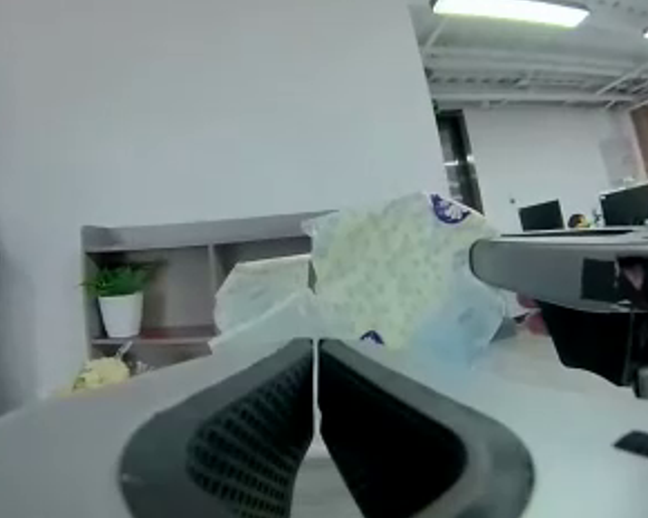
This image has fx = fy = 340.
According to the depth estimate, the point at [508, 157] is 3.64 m from the camera.
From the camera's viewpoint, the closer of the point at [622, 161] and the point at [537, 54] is the point at [537, 54].
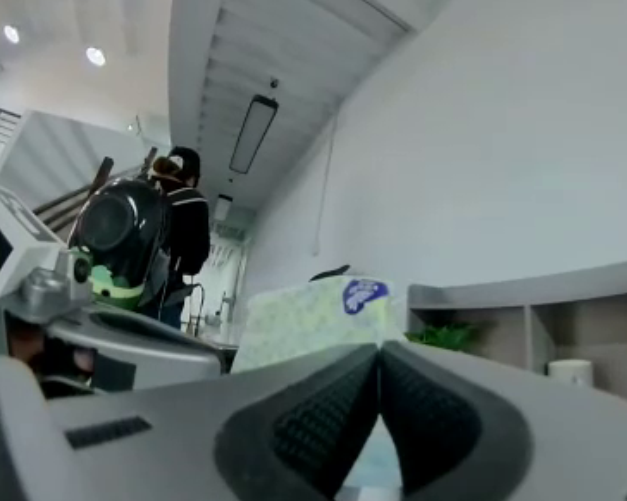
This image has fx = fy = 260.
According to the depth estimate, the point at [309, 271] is 1.71 m from the camera.
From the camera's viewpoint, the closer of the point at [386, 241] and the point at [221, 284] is the point at [386, 241].
